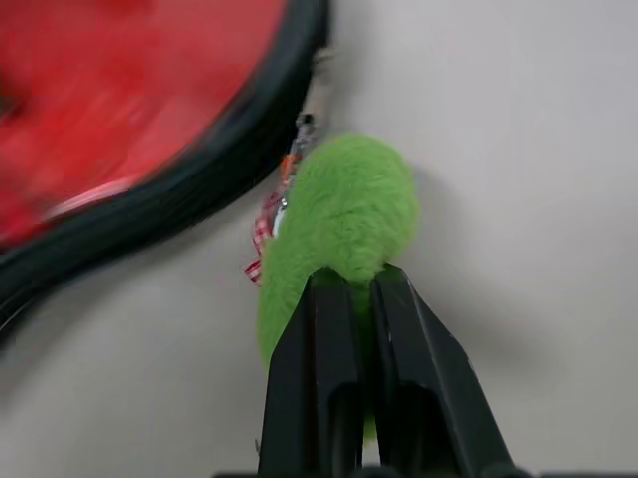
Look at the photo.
Q: From the camera, how far is the surface at (426, 335)? Round it. Say it as you would aloud.
A: Seven centimetres.
Q: Give me the depth of the surface at (380, 300). Round it. Say it as you would aloud.
A: Seven centimetres.
Q: How far is the surface at (282, 366) from me, looking through this camera? Round it. Say it as you would aloud.
A: Seven centimetres.
